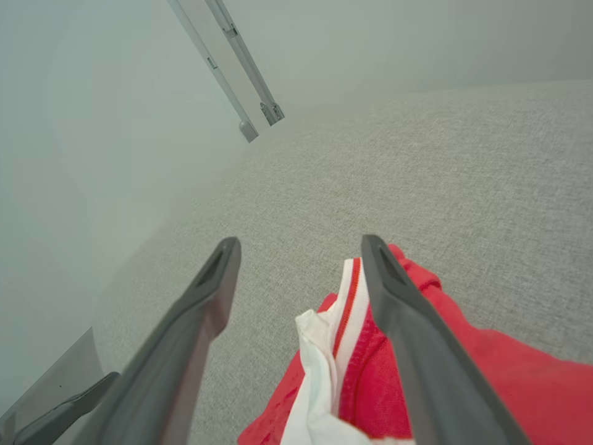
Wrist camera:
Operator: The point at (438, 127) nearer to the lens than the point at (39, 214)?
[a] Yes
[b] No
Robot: [a]
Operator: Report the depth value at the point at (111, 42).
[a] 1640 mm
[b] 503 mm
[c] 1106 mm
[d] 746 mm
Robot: [d]
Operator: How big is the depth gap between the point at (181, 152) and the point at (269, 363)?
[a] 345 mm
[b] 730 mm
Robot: [b]
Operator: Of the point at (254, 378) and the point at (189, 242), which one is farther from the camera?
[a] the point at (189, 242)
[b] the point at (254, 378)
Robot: [a]
